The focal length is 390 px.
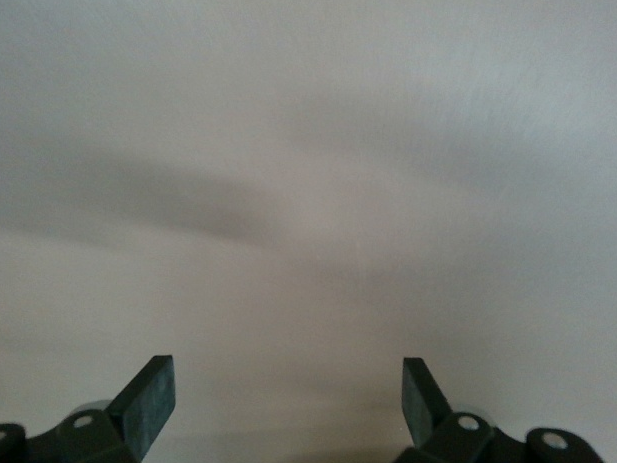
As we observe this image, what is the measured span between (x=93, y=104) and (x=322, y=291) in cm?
18.8

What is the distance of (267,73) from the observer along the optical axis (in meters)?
0.220

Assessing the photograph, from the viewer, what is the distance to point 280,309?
0.289 meters

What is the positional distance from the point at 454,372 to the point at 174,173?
275mm

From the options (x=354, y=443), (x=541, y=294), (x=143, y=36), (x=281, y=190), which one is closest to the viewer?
(x=143, y=36)

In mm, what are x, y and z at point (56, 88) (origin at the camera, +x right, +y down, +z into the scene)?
(-142, -80, 217)

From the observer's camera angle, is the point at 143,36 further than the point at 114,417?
Yes

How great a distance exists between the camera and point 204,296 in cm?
28.0

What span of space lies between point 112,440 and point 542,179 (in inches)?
10.89

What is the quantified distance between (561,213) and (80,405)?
1.313 feet

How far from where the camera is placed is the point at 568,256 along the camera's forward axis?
28.5cm

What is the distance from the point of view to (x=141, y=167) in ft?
0.782

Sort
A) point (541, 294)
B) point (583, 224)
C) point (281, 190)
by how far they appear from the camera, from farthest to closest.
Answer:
point (541, 294)
point (583, 224)
point (281, 190)

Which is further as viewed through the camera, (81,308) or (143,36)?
(81,308)

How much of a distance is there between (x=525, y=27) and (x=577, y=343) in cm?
25.8

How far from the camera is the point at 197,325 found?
0.291 meters

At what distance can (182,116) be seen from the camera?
0.227 m

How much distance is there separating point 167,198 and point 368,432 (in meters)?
0.273

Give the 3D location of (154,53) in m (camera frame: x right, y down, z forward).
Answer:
(-0.085, -0.098, 0.212)

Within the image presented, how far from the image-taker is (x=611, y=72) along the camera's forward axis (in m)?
0.231

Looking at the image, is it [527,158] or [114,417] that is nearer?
[114,417]

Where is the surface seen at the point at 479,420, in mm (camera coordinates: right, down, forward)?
(46, 51, 103)

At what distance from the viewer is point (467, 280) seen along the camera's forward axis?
289 millimetres
